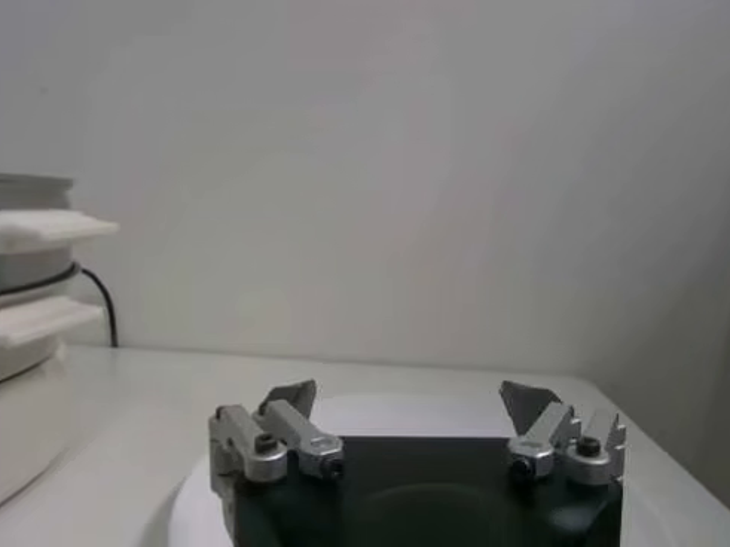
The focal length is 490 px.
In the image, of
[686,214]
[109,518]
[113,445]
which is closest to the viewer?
[109,518]

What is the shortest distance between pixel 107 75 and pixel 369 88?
324mm

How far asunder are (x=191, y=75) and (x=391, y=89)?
246mm

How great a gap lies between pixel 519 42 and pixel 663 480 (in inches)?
19.18

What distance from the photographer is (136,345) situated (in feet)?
2.188

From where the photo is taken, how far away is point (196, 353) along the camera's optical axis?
0.660 m

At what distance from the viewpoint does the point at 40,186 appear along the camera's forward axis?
33.9cm

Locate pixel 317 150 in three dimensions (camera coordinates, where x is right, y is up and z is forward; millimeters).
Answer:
(-58, 152, 607)

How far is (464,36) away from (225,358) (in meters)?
0.498

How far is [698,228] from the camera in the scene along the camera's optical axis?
594 millimetres

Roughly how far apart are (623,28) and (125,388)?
702 millimetres

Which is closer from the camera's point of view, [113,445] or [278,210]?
[113,445]

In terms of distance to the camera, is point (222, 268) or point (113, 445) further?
point (222, 268)

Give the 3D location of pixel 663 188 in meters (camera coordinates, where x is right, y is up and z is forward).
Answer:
(0.373, 0.107, 0.588)

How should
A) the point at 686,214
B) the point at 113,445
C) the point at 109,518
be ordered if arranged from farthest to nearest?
the point at 686,214 → the point at 113,445 → the point at 109,518

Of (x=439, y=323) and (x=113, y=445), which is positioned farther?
(x=439, y=323)

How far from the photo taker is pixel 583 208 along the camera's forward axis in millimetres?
598

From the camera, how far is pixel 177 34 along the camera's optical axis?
0.596 m

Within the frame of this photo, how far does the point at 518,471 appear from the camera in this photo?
0.471ft

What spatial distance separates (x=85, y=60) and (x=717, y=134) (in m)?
0.782

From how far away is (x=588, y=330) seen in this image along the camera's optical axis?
62.5 cm

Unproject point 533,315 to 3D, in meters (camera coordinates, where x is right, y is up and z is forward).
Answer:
(0.220, -0.055, 0.626)

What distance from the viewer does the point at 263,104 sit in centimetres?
60.2
